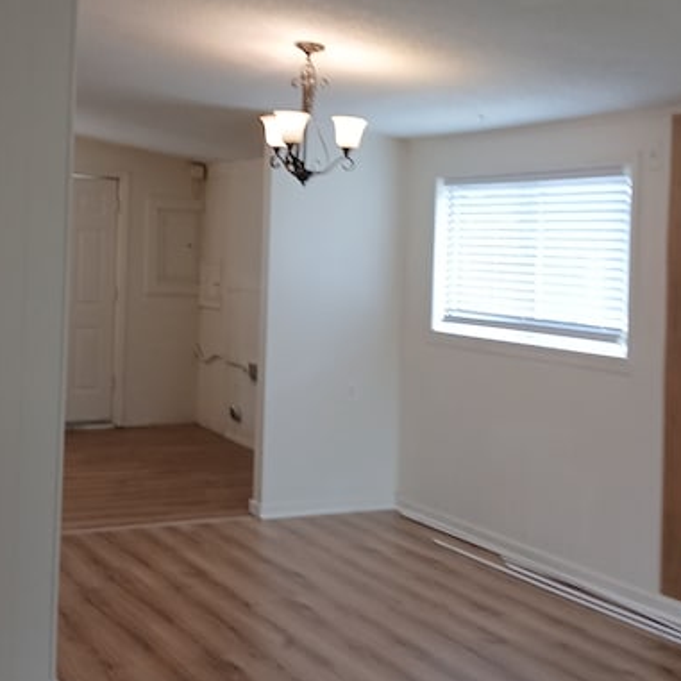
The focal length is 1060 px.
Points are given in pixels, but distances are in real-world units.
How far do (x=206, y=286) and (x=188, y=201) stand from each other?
77 centimetres

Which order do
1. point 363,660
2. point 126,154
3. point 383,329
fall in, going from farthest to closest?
point 126,154
point 383,329
point 363,660

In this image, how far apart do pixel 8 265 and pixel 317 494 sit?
127 inches

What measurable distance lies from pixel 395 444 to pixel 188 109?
234 cm

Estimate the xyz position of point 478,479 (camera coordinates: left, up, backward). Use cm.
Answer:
(-73, -74, -578)

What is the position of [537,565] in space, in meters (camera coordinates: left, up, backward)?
(-0.96, -1.10, -5.34)

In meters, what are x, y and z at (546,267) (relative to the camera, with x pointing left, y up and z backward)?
(-1.03, 0.37, -5.34)

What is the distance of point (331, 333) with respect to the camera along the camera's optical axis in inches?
244

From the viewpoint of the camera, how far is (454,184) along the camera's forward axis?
599cm

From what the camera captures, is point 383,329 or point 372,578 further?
point 383,329

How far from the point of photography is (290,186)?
19.7 feet

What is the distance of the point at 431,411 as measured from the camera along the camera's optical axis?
6149 mm

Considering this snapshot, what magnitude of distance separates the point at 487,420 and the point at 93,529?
2.16m

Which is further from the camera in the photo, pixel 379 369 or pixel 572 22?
pixel 379 369

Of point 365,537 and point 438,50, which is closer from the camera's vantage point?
point 438,50

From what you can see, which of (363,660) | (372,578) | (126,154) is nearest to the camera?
(363,660)

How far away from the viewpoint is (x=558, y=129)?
5.15 m

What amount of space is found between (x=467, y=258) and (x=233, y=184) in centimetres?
313

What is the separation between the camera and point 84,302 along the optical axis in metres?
8.77

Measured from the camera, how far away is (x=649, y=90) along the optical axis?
4.26m

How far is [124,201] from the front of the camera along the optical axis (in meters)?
8.79

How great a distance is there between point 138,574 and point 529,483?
1963 millimetres

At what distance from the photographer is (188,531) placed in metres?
5.72
